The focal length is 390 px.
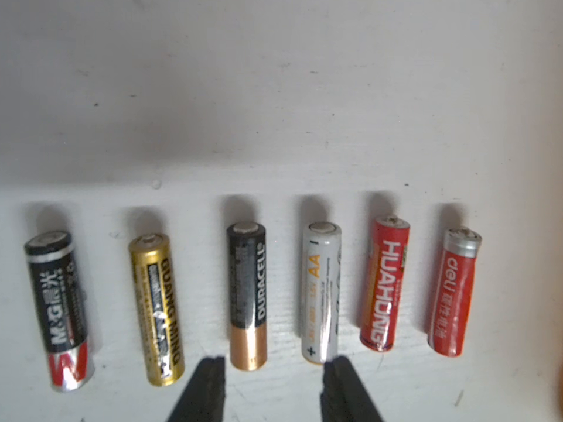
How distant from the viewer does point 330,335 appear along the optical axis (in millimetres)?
152

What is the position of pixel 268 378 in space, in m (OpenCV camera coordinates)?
(-0.005, 0.061, 0.168)

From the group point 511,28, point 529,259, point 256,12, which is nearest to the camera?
point 256,12

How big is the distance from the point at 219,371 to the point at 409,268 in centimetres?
9.8

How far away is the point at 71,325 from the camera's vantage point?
131mm

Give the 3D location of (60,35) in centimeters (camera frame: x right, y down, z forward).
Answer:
(-6.8, -5.1, 11.5)

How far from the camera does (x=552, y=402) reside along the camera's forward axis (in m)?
0.207

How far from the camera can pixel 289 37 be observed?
12.9cm

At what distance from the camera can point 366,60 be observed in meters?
0.137

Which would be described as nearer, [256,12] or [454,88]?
[256,12]

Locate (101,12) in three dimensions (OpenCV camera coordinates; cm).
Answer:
(-5.6, -5.8, 11.5)

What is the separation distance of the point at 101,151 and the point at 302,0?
0.270ft

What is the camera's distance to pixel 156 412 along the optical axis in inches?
6.33

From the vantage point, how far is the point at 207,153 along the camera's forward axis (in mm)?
135

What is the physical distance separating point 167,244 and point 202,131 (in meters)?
0.037

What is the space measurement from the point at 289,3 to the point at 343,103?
3.8 centimetres

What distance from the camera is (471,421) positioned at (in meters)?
0.199

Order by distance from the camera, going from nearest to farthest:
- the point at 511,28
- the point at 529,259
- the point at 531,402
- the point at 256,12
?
the point at 256,12 → the point at 511,28 → the point at 529,259 → the point at 531,402

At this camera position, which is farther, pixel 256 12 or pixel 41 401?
pixel 41 401

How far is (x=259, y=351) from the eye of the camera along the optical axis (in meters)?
0.149

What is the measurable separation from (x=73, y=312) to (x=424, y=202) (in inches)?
5.16

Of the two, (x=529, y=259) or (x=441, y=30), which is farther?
(x=529, y=259)

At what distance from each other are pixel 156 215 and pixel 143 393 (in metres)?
0.065
